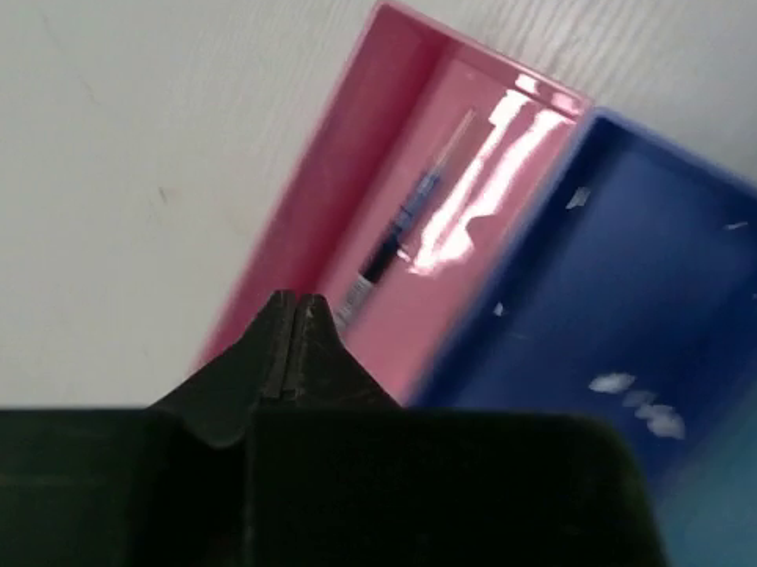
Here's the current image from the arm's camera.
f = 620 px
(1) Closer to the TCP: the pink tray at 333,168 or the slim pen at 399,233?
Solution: the pink tray
